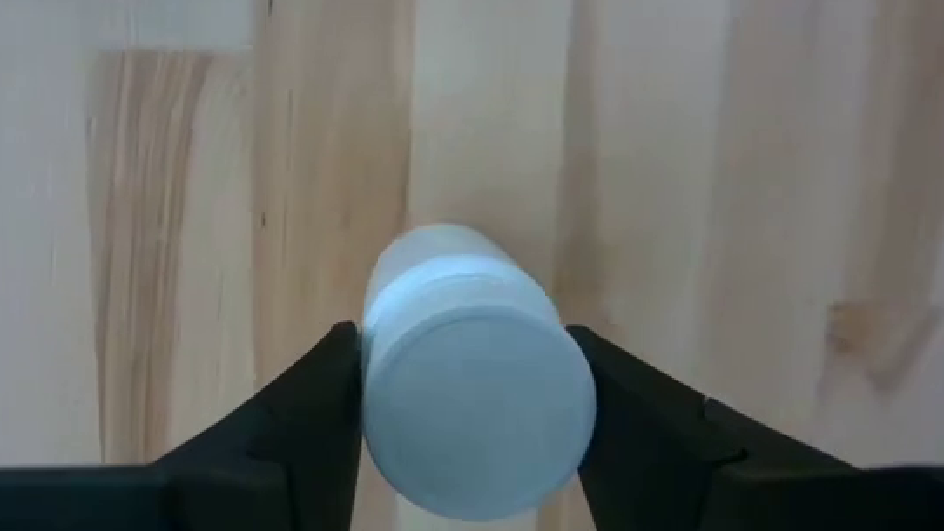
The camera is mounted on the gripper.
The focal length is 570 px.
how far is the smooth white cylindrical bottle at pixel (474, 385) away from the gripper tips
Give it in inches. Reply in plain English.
Estimated at 1.0 in.
